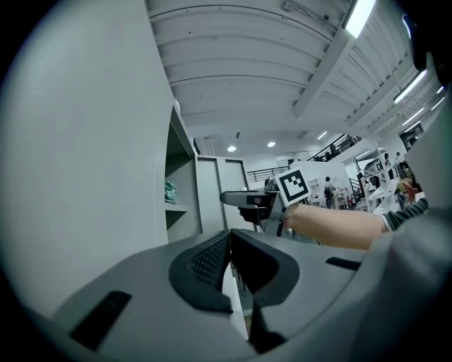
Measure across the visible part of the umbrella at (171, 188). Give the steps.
True size ≈ 6.3 cm
Endpoints: (171, 180), (171, 203)
Size in pixels = 203 − 180 = 23 px
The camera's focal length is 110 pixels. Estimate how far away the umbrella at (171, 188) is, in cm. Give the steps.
Depth = focal length × true size ÷ size in pixels = 110 × 6.3 ÷ 23 = 30.1 cm
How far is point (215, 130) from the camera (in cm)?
140.9
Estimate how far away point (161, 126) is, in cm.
15.7
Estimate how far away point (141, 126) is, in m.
0.104
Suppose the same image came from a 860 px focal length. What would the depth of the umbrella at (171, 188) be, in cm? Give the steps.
Depth = focal length × true size ÷ size in pixels = 860 × 6.3 ÷ 23 = 235.6 cm
